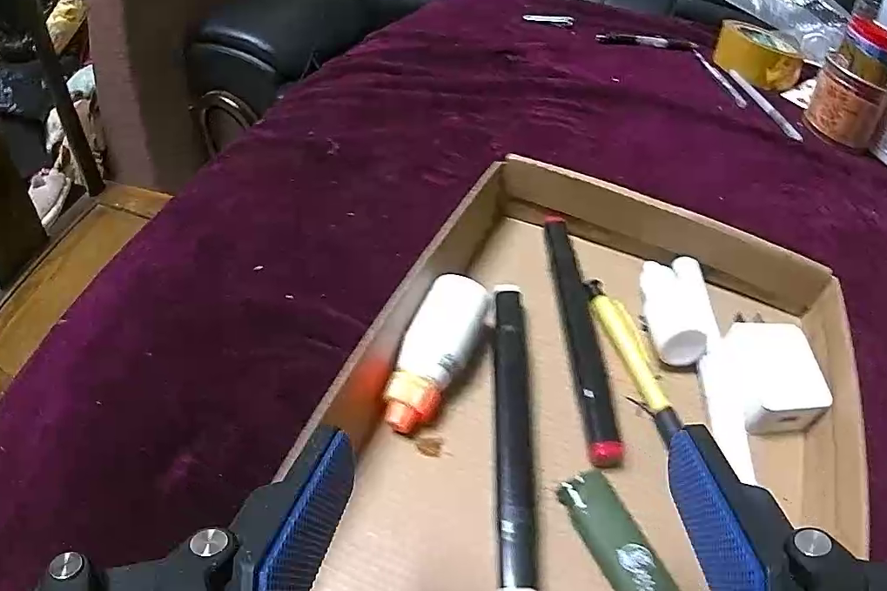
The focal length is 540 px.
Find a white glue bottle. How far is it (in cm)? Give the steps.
Pixel: (440, 340)
Opposite edges: (394, 430), (475, 281)
Size in pixels = √((475 − 394)² + (430 − 281)²) = 170 px
Real size ≈ 7.1 cm
Distance = focal length × real size ÷ size in pixels = 540 × 7.1 ÷ 170 = 22.6 cm
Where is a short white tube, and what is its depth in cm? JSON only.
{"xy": [678, 305], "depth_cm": 23.9}
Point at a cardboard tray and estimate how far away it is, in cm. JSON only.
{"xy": [848, 371], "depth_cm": 21.6}
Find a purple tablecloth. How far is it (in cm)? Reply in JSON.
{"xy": [225, 266], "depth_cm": 25.0}
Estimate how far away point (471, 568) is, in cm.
17.3
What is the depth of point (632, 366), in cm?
23.5
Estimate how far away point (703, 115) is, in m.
0.44
